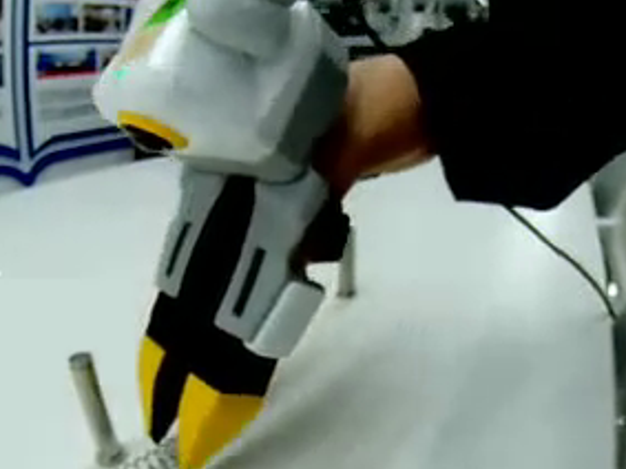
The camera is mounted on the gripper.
Is the separation between the spot at (505,268) and the camera under 0.2 m?
A) No
B) Yes
Answer: A
distance camera the spot at (270,237)
A) 0.081 m
B) 0.168 m
C) 0.117 m
Answer: B
From this vantage point, how far off is the spot at (67,71)?
A) 3.723 m
B) 2.084 m
Answer: B
How far away does the spot at (483,443) sit from the point where this was shot?
A) 0.205 m
B) 0.382 m
C) 0.712 m
D) 1.326 m
Answer: A
What's the depth to the spot at (58,447)?
A) 0.087 m
B) 0.198 m
C) 0.058 m
D) 0.131 m
Answer: B
Judging from the image, how far is the spot at (505,268) from the spot at (67,71)?
A) 4.133 m
B) 2.368 m
Answer: B
Which has more distance from the camera: the spot at (96,275) or the spot at (370,193)?
A) the spot at (370,193)
B) the spot at (96,275)
Answer: A
